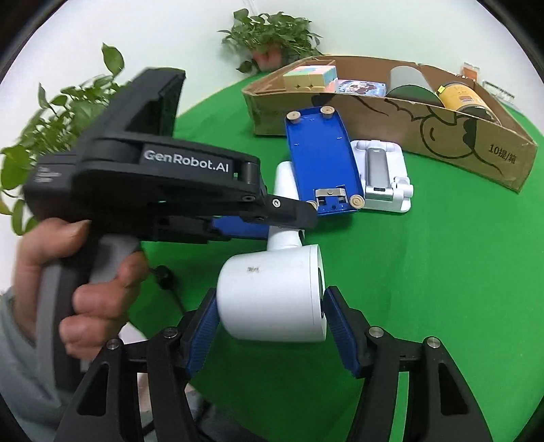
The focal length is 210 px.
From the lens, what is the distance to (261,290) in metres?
0.105

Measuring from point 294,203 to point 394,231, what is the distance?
112mm

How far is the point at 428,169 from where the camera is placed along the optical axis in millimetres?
205

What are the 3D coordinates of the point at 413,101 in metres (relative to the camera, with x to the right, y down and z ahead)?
(0.169, -0.160, 0.169)

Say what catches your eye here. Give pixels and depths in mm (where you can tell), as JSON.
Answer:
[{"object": "hair dryer", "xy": [272, 292], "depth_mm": 104}, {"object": "cardboard box", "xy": [442, 135]}, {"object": "green bench", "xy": [424, 289]}]

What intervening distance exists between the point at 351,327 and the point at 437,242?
5.79 inches

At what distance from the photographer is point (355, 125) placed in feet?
0.785

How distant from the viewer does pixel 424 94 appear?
0.160m

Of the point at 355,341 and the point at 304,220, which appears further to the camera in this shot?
the point at 304,220

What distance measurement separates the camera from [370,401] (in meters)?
0.041

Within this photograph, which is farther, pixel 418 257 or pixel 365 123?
pixel 365 123

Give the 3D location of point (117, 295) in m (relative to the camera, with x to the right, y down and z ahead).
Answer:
(-0.079, 0.031, 0.082)

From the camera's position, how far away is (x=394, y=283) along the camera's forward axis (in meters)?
0.148

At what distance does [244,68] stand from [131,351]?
1.218 metres

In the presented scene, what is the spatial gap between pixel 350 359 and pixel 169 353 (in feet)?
0.233

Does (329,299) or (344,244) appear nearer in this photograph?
(329,299)

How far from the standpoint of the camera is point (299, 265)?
0.108 meters

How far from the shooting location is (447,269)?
13.7 centimetres
